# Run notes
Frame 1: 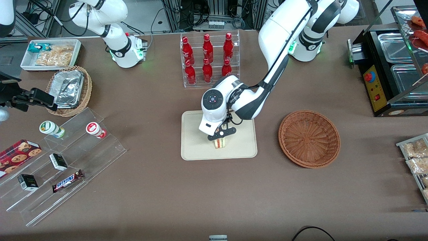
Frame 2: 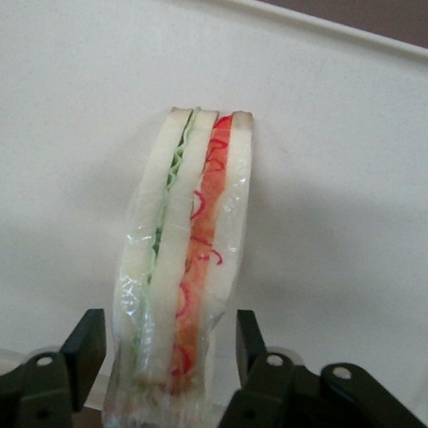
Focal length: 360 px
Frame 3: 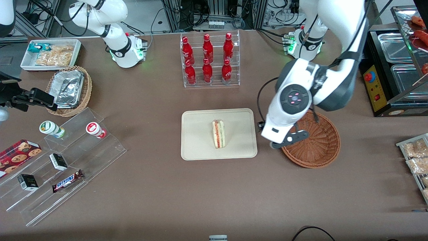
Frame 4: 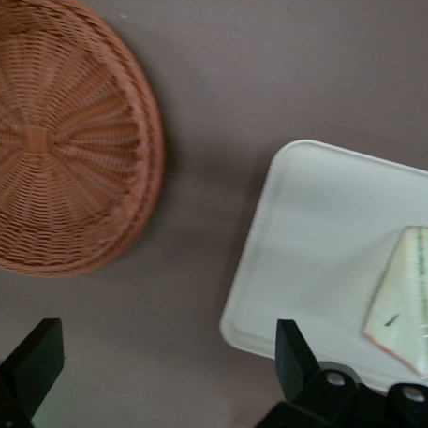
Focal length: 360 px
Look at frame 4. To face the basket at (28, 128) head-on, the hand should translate 173 millimeters left and 99 millimeters up.
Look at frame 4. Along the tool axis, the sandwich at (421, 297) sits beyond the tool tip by 212 millimeters.
